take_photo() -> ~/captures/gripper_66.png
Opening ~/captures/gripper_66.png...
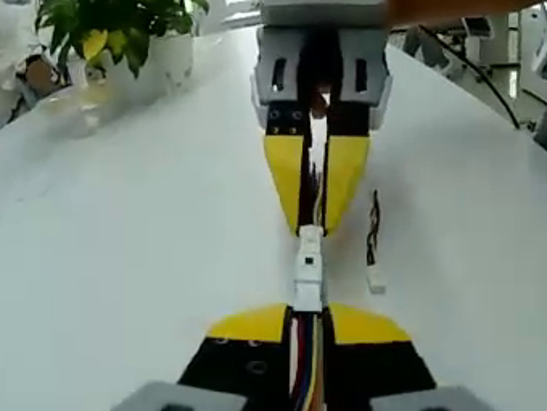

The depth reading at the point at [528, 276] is 6.1 inches.
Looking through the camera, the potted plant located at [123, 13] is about 19.1 inches away.
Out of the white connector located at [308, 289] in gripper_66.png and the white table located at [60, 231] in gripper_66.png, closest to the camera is the white connector.
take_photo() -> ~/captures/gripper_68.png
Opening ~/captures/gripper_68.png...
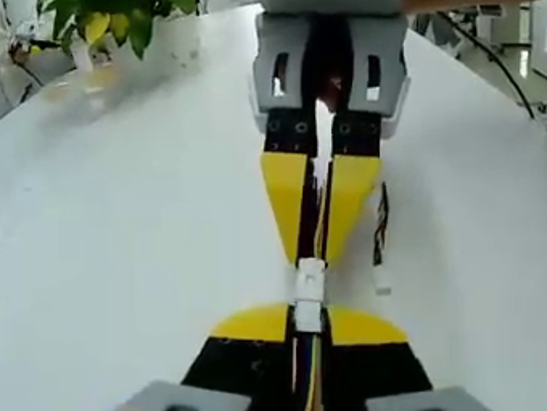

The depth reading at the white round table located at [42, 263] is 9.6 inches.
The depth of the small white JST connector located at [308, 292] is 5.1 inches.
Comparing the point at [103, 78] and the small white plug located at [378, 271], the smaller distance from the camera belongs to the small white plug located at [378, 271].
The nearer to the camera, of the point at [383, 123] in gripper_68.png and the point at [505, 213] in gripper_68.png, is the point at [383, 123] in gripper_68.png.
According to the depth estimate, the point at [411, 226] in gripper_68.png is 8.2 inches from the camera.
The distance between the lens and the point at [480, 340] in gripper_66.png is 5.4 inches.
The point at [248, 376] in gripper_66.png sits 2.9 inches from the camera.
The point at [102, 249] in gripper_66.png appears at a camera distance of 10.2 inches.
